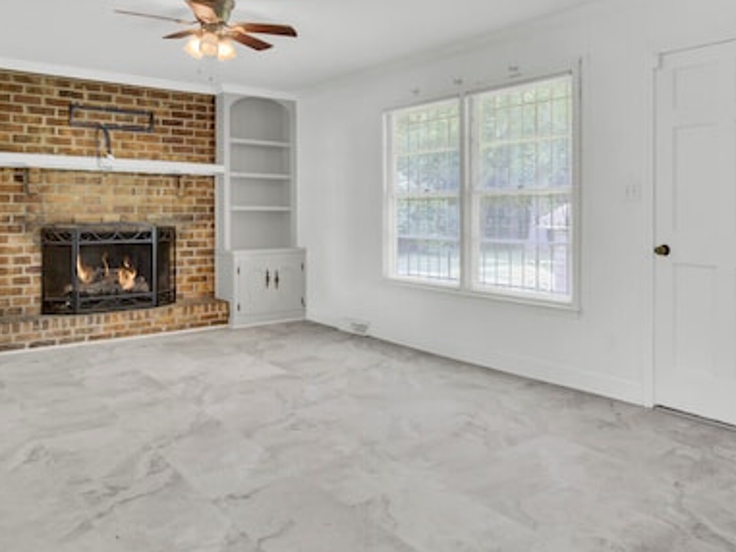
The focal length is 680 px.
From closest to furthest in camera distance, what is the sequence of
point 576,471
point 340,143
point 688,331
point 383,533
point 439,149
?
point 383,533
point 576,471
point 688,331
point 439,149
point 340,143

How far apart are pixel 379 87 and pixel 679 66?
2.91m

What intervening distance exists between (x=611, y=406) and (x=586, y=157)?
153 cm

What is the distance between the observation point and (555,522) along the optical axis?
8.44 ft

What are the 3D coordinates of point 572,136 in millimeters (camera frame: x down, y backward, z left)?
(-901, -4218, -1318)

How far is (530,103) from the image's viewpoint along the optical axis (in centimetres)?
458

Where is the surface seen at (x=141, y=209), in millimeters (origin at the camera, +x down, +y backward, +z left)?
(-653, -6681, 2146)

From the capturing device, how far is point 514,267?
190 inches

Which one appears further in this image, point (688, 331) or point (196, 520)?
point (688, 331)

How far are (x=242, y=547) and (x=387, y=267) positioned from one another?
3757mm

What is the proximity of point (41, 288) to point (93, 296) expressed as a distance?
1.38 ft

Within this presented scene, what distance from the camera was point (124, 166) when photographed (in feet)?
20.9

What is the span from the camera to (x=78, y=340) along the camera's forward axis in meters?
6.18

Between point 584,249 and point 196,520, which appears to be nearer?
point 196,520

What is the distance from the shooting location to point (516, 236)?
4.77 m

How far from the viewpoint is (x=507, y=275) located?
193 inches

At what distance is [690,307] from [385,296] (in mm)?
2902

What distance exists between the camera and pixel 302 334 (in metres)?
6.44

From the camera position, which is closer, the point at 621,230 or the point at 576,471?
the point at 576,471

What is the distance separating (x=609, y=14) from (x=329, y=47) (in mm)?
2193

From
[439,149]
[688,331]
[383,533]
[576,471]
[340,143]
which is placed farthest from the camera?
[340,143]

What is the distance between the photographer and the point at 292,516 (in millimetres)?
2713

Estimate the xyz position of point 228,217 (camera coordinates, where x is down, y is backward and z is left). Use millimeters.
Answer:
(-612, -7021, 1397)
